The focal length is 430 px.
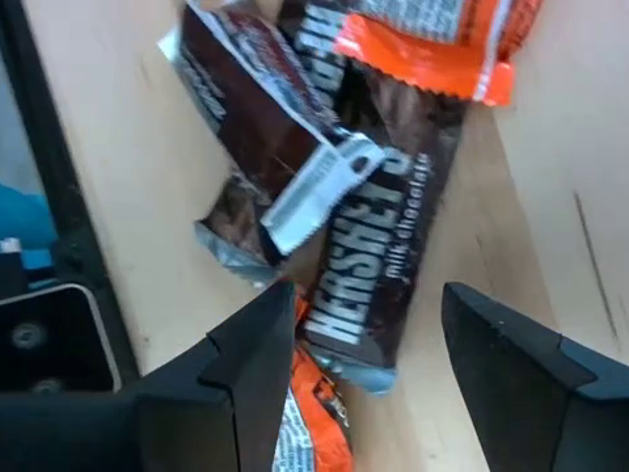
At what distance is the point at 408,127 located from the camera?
9.5 centimetres

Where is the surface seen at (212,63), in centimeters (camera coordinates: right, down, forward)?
(-2.5, -4.2, 10.6)

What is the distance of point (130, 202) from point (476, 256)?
116mm

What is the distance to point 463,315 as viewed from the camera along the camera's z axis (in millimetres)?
89

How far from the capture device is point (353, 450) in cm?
12.5

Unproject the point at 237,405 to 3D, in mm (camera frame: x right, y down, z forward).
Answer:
(-11, 25, 63)

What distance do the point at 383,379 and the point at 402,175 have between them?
0.173 ft

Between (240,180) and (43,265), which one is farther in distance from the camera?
(43,265)

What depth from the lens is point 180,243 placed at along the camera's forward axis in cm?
14.4

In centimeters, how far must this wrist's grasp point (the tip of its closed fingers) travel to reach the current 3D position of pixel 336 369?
2.0

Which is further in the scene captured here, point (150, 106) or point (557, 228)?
point (150, 106)

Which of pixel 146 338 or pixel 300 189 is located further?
pixel 146 338

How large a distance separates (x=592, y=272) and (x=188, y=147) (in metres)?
0.119

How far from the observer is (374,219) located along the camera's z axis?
0.098 m

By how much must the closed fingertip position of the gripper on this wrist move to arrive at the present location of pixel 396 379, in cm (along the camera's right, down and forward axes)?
(0.6, 2.2, 0.9)

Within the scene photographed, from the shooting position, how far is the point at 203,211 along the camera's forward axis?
0.454 feet

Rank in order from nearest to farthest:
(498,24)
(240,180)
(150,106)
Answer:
1. (498,24)
2. (240,180)
3. (150,106)

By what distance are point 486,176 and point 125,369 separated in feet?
0.444

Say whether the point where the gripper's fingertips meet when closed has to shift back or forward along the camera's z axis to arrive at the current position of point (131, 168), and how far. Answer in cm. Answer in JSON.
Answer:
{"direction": "forward", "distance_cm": 4.1}

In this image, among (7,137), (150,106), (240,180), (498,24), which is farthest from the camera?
(7,137)

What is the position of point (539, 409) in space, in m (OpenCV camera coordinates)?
(0.035, 0.027, 0.063)

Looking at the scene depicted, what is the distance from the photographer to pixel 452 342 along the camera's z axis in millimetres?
96

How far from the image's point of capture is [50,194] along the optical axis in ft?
0.553

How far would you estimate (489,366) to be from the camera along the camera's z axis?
79 mm

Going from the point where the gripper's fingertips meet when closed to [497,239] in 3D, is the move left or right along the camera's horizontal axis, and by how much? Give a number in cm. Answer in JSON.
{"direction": "right", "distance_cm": 2.8}

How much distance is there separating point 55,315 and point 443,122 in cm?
12.9
